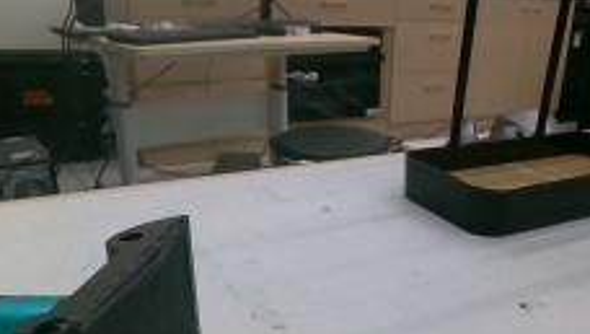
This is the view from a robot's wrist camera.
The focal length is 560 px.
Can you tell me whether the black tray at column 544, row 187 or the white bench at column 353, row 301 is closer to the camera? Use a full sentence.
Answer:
Of the black tray at column 544, row 187 and the white bench at column 353, row 301, the one in front from the camera's view is the white bench.
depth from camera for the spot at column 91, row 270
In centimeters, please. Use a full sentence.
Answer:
From where the picture was taken, the spot at column 91, row 270 is about 29.7 centimeters away.
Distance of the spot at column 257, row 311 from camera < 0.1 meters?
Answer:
No.
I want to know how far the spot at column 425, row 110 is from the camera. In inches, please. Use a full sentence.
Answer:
Measured from the camera, the spot at column 425, row 110 is 120.1 inches away.
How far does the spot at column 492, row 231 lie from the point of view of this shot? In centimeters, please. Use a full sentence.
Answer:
The spot at column 492, row 231 sits 32.7 centimeters from the camera.
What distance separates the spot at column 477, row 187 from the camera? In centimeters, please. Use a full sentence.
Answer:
The spot at column 477, row 187 is at a depth of 32.4 centimeters.
